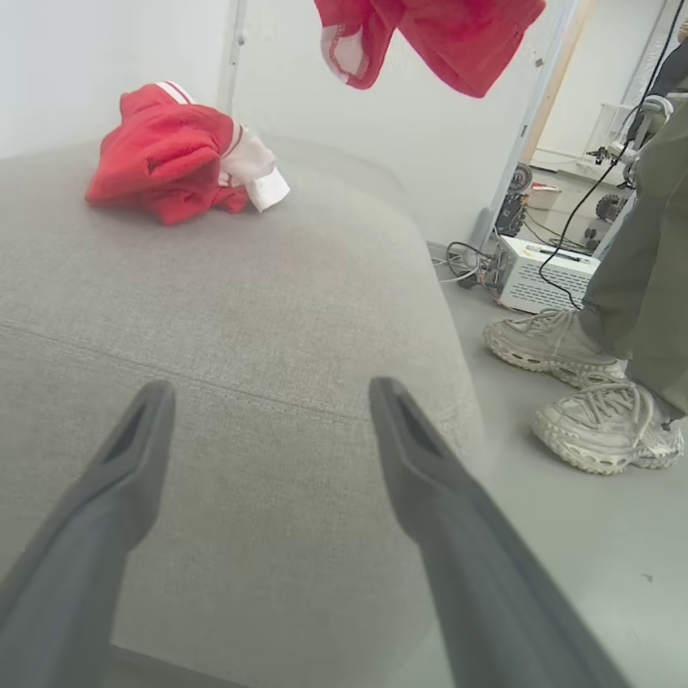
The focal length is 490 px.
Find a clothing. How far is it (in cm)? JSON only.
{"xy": [184, 163], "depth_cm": 33.3}
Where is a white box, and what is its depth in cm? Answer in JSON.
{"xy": [513, 277], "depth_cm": 138.7}
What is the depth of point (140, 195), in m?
0.36
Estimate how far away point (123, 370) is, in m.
0.28
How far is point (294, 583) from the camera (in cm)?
28.6
